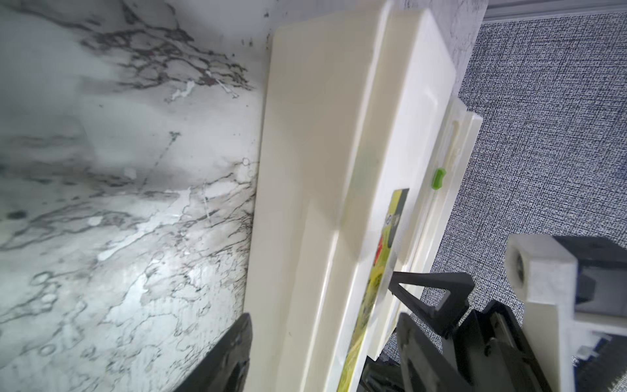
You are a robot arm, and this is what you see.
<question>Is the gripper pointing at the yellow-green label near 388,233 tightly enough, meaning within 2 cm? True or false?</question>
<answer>False</answer>
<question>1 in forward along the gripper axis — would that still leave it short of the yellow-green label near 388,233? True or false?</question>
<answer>True</answer>
